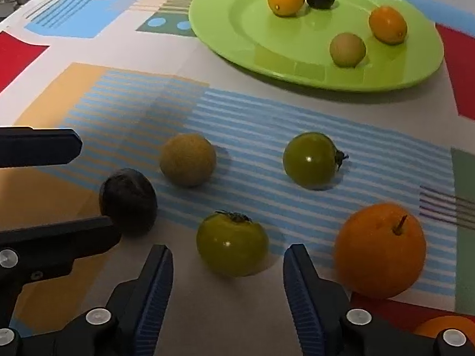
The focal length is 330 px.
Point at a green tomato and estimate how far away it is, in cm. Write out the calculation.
Location: (310, 161)
Edges: (286, 146), (337, 173)
Apparent size = √((337 - 286)² + (173 - 146)²) = 58 px
Real size ≈ 2.8 cm
Depth = focal length · real size / apparent size = 330 · 2.8 / 58 = 15.9 cm
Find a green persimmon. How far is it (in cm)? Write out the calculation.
Location: (232, 244)
Edges: (196, 244), (269, 244)
Apparent size = 269 - 196 = 73 px
Real size ≈ 3.0 cm
Depth = focal length · real size / apparent size = 330 · 3.0 / 73 = 13.6 cm
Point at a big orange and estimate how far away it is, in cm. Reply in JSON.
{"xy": [379, 248], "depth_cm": 11.4}
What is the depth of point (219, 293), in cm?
13.6
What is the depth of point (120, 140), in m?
0.193
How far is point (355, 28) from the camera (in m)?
0.263
